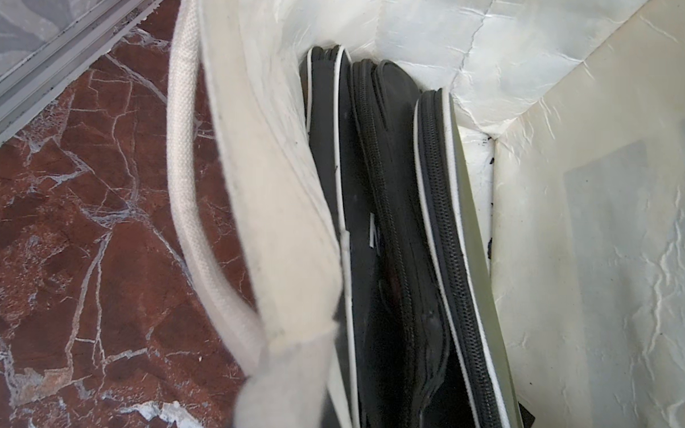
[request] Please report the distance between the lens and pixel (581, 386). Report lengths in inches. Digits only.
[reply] 9
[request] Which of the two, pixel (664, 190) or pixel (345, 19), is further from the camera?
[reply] pixel (664, 190)
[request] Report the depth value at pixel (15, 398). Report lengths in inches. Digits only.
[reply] 8
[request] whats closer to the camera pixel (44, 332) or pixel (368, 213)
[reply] pixel (368, 213)
